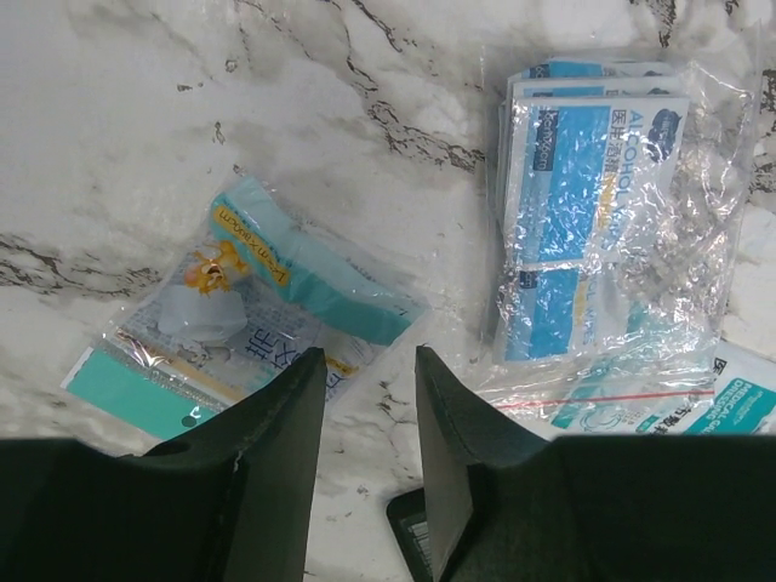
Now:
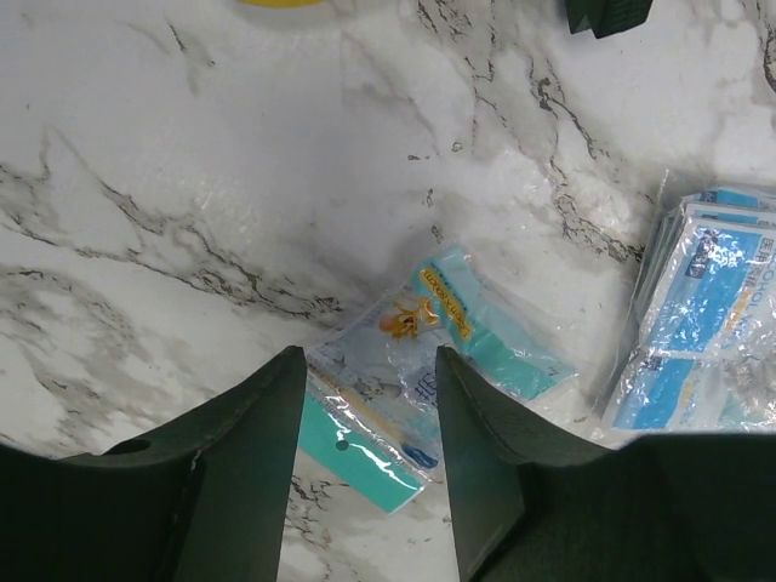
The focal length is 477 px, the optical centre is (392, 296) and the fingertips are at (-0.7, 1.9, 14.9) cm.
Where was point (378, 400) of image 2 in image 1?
[210, 367]
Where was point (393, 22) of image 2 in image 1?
out of view
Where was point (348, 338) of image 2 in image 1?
[159, 302]
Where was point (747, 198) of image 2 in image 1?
[587, 66]
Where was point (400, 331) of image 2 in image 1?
[206, 284]
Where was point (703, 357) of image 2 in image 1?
[584, 263]
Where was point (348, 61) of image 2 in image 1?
out of view
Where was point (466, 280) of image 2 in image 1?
[269, 215]
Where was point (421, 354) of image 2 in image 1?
[240, 308]
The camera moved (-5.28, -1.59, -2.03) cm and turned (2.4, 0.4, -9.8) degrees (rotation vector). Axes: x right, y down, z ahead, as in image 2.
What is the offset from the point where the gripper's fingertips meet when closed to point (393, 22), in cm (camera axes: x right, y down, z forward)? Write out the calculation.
Same point in image 1: out of view, so can't triangulate
Depth by eye: about 13.2 cm
Right of the camera = (x - centre x) * depth / focal length = (393 - 392) * 13.2 / 477 = 0.0 cm
Down from the camera = (y - centre y) * depth / focal length = (22 - 296) * 13.2 / 477 = -7.6 cm
Offset = (right, down, depth) - fingertips = (0.0, -7.6, 13.2) - (-0.7, 1.9, 14.9) = (0.7, -9.5, -1.7) cm
If I closed now, would that point be between the fingertips? no
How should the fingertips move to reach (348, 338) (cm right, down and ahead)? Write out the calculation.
Same point in image 1: (159, 302)
Lens distortion: small
Without the rotation = (159, 302) rotated by (-2.4, -0.4, 9.8) degrees = (156, 282)
Parallax in x = 156 - 348 = -192 px
Pixels from centre = 156 - 392 = -236 px
Depth = (focal length * move right - pixels from centre * move ahead) / parallax = (477 * (-5.28) - (-236) * (-2.03)) / (-192) = (-2518.56 - 479.08) / (-192) = -2997.64 / (-192) = 15.6 cm
Right of the camera = (x - centre x) * depth / focal length = (348 - 392) * 15.6 / 477 = -1.4 cm
Down from the camera = (y - centre y) * depth / focal length = (338 - 296) * 15.6 / 477 = 1.4 cm
Offset = (right, down, depth) - fingertips = (-1.4, 1.4, 15.6) - (-0.7, 1.9, 14.9) = (-0.7, -0.5, 0.7) cm
If I closed now, would that point be between the fingertips? maybe
